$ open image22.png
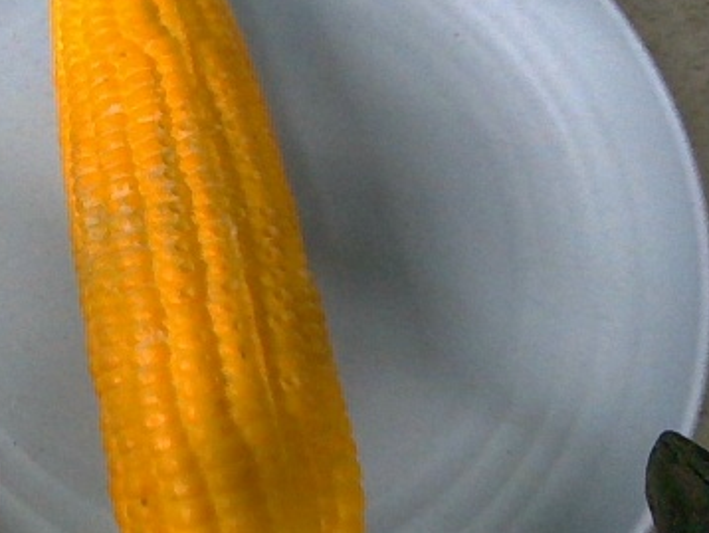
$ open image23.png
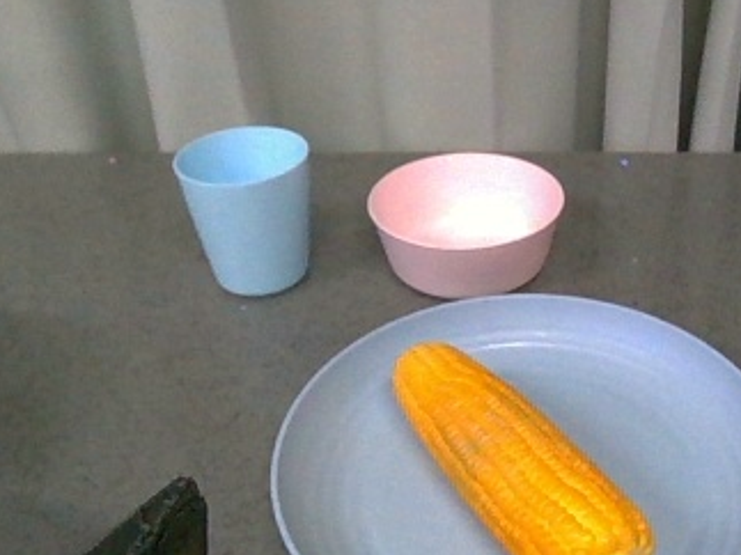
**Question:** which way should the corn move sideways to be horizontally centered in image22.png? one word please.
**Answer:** right

